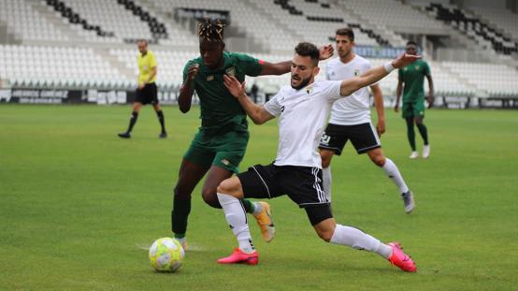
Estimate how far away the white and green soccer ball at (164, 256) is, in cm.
807.8
